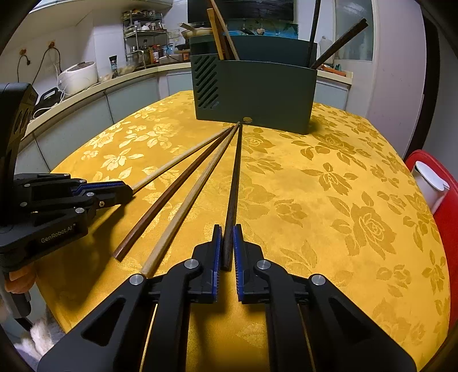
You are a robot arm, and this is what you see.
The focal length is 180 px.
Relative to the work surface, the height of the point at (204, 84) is 7cm.
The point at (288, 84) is 8cm above the work surface.
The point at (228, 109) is 2cm above the work surface.
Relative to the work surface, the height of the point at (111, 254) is 0cm.
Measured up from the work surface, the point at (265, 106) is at 4cm.
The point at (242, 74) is 9cm above the work surface.
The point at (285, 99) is 5cm above the work surface.
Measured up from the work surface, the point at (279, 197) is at 0cm.
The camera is 11cm above the work surface.
